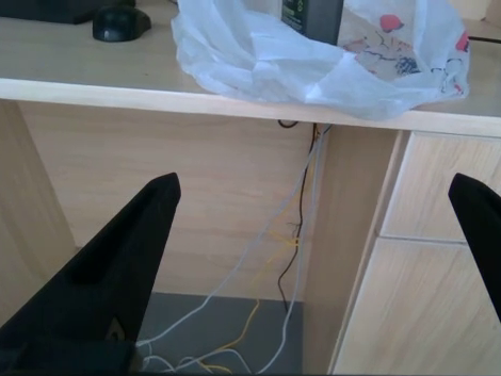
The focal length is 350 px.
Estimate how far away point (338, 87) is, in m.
0.219
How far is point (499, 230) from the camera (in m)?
0.101
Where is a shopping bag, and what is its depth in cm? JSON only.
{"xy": [303, 64], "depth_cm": 20.5}
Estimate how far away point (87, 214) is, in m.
1.017
